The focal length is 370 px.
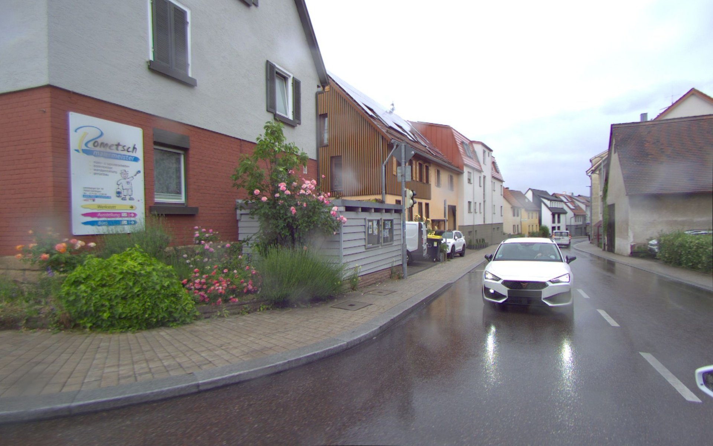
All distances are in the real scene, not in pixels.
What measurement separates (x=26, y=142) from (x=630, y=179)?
30332 mm

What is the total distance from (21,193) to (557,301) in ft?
32.2

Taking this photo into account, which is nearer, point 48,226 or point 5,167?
point 48,226

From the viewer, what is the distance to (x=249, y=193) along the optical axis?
28.9 ft

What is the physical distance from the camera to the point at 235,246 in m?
8.66

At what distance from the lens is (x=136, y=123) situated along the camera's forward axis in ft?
23.9

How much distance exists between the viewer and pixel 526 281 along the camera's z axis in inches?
295

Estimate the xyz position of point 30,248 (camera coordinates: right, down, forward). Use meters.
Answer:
(-4.91, 0.32, 5.47)

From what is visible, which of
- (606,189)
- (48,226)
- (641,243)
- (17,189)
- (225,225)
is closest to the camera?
(48,226)

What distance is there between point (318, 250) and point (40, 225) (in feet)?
16.5

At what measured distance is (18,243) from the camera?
5309 mm

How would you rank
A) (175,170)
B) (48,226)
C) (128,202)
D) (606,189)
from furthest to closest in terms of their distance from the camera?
(606,189) → (175,170) → (128,202) → (48,226)

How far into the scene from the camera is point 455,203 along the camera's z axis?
35.0 meters

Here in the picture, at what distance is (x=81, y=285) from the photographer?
4.86m

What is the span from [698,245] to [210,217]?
17667 mm

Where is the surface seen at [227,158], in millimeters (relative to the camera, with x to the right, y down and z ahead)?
(-3421, -1679, 9531)

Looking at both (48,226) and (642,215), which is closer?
(48,226)

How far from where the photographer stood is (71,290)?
16.1ft

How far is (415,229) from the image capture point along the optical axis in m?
16.5

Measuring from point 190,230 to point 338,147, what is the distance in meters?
15.1

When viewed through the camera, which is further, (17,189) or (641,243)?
(641,243)

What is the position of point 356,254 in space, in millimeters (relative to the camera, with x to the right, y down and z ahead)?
(-72, 736, 9627)

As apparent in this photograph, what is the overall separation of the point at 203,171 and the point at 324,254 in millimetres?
3501
